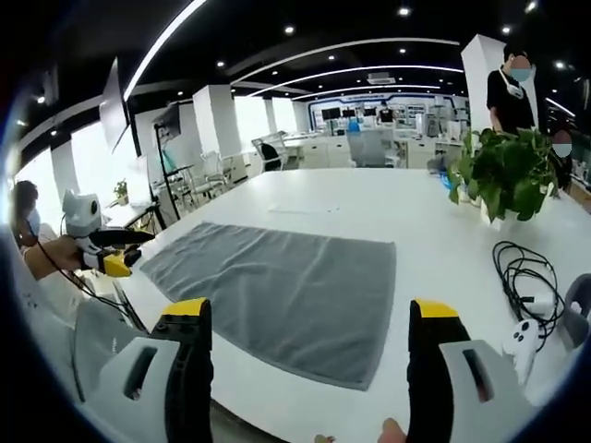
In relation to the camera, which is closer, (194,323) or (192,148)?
(194,323)

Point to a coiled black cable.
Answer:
(527, 277)

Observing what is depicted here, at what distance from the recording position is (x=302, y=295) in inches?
13.28

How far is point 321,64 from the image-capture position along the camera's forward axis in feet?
13.118

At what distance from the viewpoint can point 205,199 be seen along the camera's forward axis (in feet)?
10.870

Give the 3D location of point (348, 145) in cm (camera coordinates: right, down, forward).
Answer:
(61.2, -98.6, 258.3)

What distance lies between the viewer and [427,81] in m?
4.425

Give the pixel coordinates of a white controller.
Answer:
(518, 342)

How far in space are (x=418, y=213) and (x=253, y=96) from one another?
259.58 inches

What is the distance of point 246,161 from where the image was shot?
4.524 meters

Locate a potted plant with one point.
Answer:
(503, 176)

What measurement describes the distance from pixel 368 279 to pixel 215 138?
15.289ft

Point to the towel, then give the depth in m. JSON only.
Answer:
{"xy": [276, 290], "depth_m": 0.357}

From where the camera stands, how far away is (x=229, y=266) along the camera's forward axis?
441 mm

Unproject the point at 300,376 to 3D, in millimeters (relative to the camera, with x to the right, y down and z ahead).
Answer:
(-6, 219, 198)

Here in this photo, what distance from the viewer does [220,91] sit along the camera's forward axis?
377.0cm

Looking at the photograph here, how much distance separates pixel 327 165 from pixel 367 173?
1978 millimetres

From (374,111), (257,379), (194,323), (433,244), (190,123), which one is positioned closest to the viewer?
(194,323)

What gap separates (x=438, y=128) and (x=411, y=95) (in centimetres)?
393.1

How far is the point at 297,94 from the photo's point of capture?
19.737ft

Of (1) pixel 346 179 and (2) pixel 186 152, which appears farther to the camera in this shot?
(2) pixel 186 152
